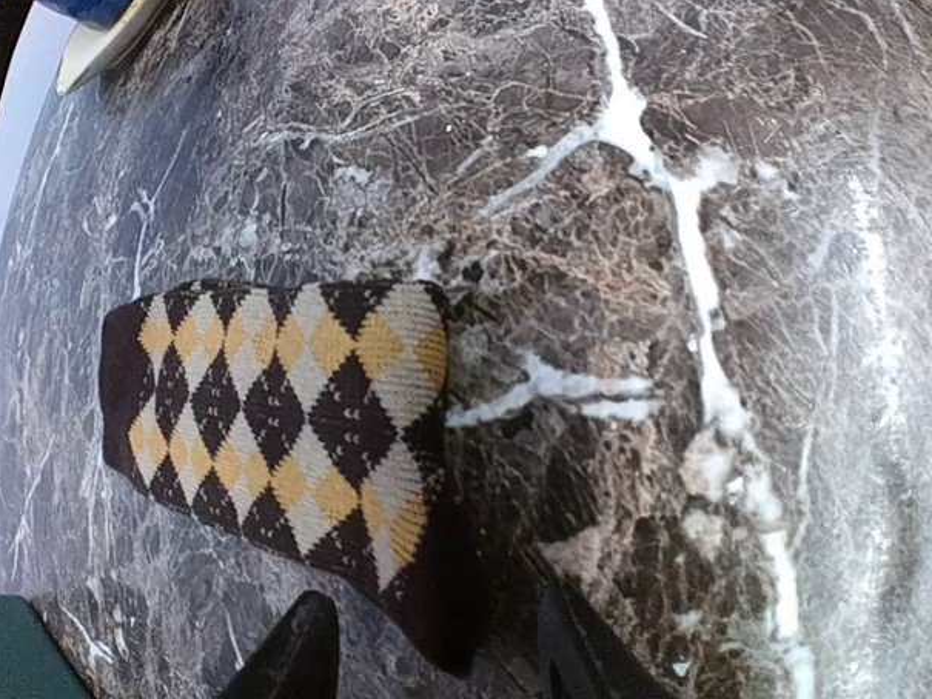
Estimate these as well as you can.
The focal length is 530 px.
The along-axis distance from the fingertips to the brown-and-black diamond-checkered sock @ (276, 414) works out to 5.8 centimetres.
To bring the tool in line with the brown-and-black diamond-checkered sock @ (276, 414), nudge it left.
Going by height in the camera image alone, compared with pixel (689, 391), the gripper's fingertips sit lower.
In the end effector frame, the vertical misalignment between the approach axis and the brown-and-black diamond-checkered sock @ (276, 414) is 0.6 centimetres up.
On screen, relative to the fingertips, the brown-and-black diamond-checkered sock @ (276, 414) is higher.
